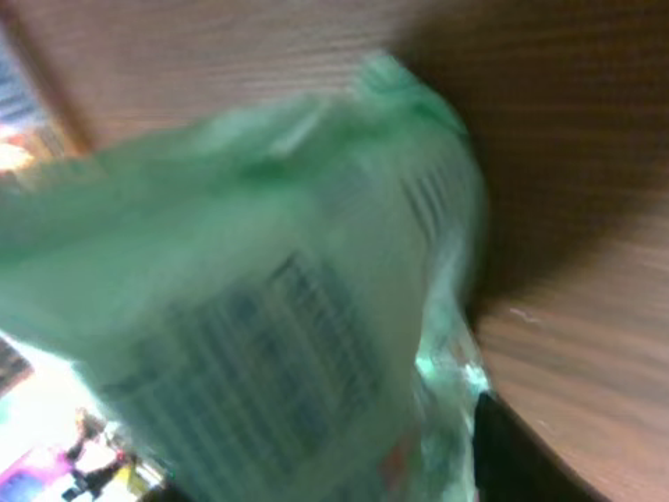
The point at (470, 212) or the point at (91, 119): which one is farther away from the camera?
Looking at the point at (470, 212) and the point at (91, 119), the one further back is the point at (91, 119).
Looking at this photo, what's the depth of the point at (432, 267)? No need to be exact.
The camera is separated from the point at (432, 267) by 3 in.
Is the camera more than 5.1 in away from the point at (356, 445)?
no
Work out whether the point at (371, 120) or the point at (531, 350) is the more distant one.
In this photo, of the point at (371, 120) and the point at (531, 350), the more distant one is the point at (531, 350).
